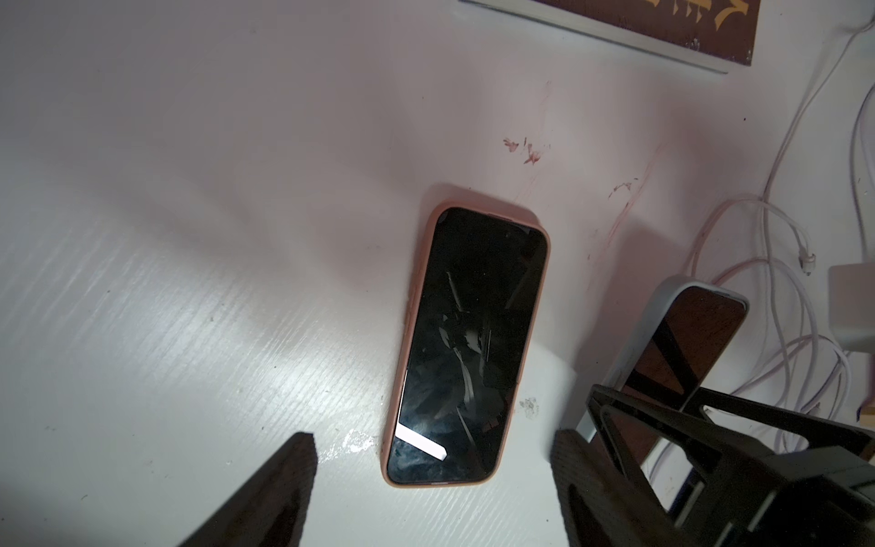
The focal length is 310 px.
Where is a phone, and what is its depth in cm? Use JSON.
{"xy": [478, 274], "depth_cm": 17.0}
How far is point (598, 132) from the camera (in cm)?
19.2
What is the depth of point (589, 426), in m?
0.199
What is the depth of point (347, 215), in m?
0.150
